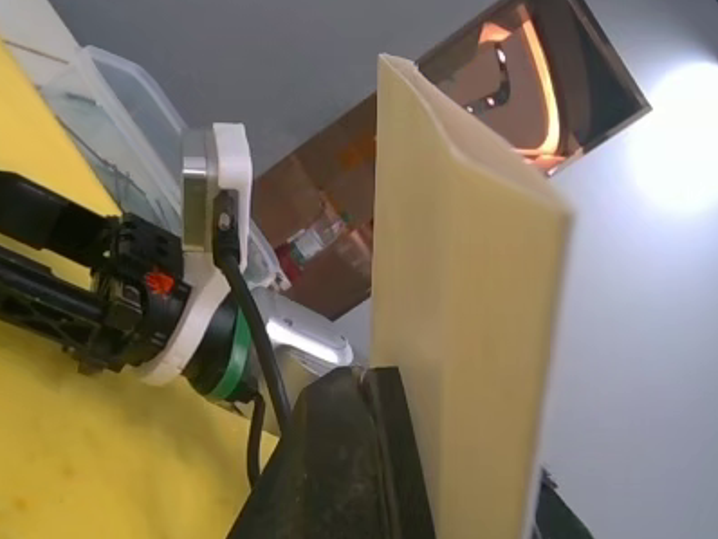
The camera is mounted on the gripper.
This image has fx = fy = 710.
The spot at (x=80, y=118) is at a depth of 20.0 in.
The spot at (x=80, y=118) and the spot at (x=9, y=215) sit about 8.4 in from each other.
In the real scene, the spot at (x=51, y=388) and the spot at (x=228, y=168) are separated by 4.8 in, point to point.
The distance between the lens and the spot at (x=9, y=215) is 12.5 in.
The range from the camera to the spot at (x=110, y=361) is 11.9 in.
